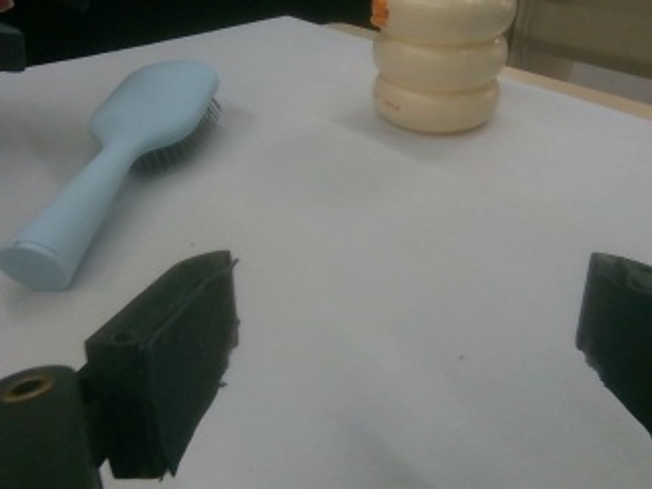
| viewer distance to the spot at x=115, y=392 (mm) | 66 |
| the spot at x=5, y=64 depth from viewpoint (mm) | 257 |
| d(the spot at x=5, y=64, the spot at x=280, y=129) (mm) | 174 |
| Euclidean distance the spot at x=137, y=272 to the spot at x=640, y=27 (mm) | 1640 |
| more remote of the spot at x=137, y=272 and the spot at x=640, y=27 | spot at x=640, y=27 |
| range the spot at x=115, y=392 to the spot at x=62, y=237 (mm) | 193 |
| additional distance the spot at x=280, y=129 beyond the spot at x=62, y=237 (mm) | 133 |
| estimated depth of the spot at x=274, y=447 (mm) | 159 |
